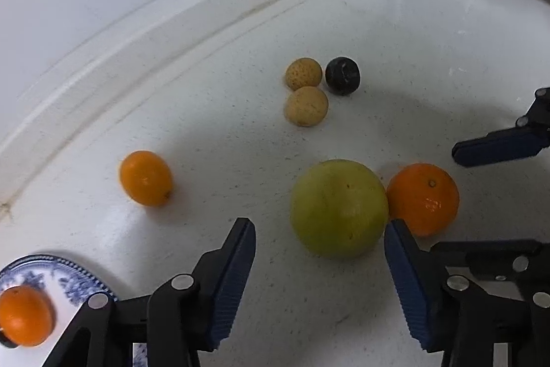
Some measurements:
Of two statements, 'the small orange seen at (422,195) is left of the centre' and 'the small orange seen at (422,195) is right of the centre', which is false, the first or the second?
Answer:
The first
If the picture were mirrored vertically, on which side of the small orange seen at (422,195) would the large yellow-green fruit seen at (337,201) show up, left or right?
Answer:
Left
